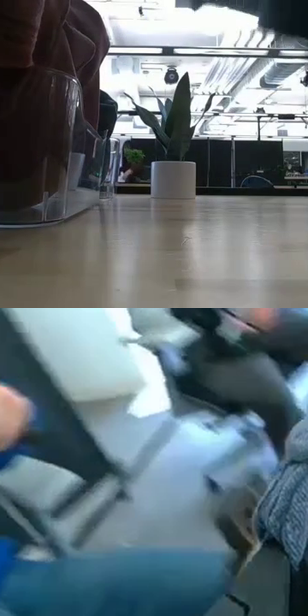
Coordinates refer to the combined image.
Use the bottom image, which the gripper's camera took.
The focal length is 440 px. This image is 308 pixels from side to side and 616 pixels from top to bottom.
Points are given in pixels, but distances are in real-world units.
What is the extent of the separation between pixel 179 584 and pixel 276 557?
2.235ft

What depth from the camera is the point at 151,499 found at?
219.7cm

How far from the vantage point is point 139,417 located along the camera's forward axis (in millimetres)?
3069

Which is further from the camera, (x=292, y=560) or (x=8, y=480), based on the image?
(x=8, y=480)

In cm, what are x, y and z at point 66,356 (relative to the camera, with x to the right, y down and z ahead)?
(-60.3, -75.5, 341.9)

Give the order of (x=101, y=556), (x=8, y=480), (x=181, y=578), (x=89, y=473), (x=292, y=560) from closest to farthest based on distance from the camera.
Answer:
(x=292, y=560), (x=181, y=578), (x=101, y=556), (x=8, y=480), (x=89, y=473)

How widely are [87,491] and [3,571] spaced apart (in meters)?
1.587

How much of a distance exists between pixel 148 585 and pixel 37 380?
1.695 metres

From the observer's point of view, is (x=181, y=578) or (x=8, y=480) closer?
(x=181, y=578)

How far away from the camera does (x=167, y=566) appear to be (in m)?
0.779

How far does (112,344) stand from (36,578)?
2.600 m

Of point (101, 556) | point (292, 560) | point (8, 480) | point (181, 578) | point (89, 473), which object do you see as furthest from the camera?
point (89, 473)

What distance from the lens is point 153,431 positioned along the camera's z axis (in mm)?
2792

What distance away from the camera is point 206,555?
0.776 meters

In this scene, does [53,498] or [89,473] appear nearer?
[53,498]

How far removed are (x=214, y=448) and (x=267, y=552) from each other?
2214 millimetres

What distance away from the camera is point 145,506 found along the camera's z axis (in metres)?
2.186

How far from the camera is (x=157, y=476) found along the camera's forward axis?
2.353 m

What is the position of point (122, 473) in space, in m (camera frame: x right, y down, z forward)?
(-0.161, 0.066, 2.510)

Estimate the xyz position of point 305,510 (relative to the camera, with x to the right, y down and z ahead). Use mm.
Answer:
(35, 11, 98)

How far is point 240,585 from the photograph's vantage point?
0.250 ft

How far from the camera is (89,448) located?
244.6cm

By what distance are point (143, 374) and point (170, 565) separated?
265.1 centimetres
